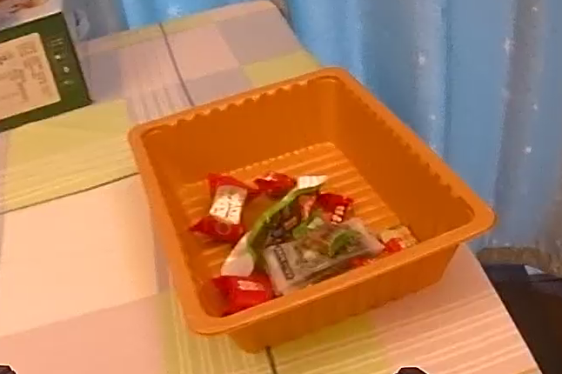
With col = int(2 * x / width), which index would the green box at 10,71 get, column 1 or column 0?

column 0

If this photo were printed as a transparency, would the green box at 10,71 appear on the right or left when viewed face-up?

left

